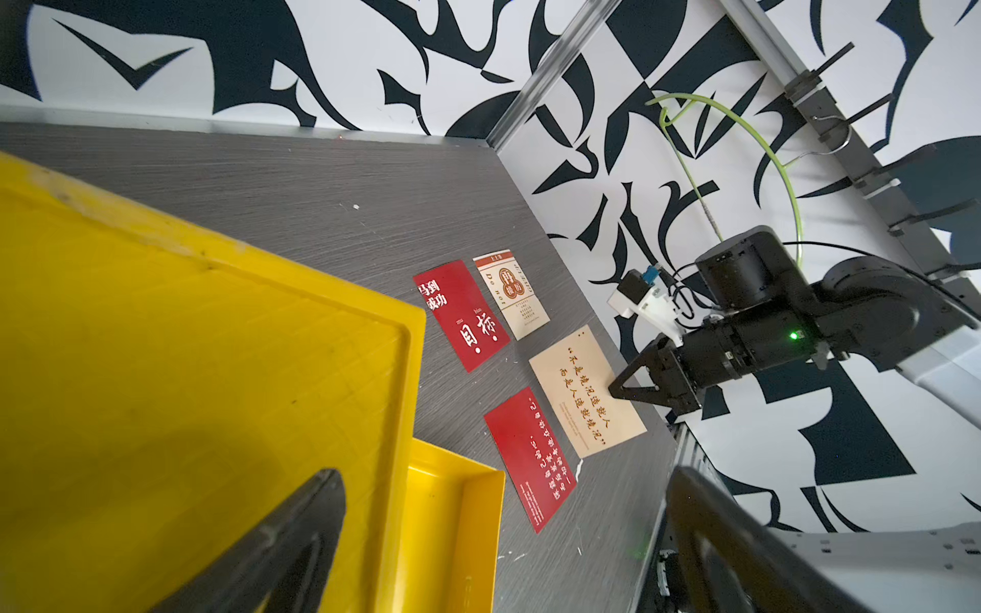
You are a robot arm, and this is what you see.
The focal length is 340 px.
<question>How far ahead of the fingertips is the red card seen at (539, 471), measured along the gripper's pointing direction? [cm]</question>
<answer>24.1 centimeters</answer>
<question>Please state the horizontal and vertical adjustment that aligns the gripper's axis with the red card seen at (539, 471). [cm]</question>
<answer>Right by 5.3 centimeters, down by 30.9 centimeters</answer>
